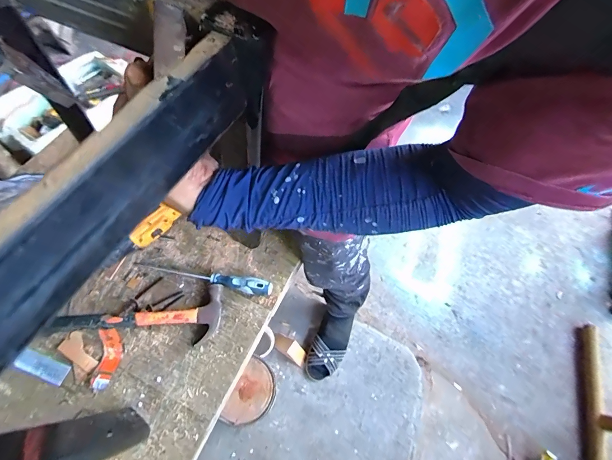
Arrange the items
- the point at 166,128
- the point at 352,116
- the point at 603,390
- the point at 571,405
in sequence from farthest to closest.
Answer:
the point at 603,390 → the point at 571,405 → the point at 352,116 → the point at 166,128

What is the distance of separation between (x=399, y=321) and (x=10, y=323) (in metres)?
1.195

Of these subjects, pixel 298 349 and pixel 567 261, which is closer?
pixel 298 349

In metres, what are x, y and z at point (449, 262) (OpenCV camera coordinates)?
(0.597, 0.136, 1.380)

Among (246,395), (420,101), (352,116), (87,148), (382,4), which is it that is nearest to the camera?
(382,4)

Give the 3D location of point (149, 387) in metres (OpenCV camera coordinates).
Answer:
(-0.246, 0.248, 0.523)

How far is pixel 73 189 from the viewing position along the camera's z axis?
0.192 m

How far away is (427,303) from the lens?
4.206 feet

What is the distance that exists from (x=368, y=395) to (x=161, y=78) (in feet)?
3.338

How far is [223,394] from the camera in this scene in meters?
0.527

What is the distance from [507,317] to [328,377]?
771 millimetres

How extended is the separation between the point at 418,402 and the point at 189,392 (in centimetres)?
77.0

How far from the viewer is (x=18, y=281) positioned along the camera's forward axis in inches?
7.32

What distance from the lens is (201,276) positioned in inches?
23.90

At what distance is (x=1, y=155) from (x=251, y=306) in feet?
3.197

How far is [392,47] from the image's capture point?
17.9 cm

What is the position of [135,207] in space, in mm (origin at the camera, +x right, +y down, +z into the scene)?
(-124, -17, 242)

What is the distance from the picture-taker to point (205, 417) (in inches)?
20.01

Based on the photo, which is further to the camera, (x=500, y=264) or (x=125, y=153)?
(x=500, y=264)

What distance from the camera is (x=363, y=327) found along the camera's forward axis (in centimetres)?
109.9

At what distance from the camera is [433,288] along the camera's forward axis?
4.300 ft

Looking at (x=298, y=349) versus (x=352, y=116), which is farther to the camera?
(x=298, y=349)

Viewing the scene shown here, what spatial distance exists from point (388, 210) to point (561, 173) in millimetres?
124
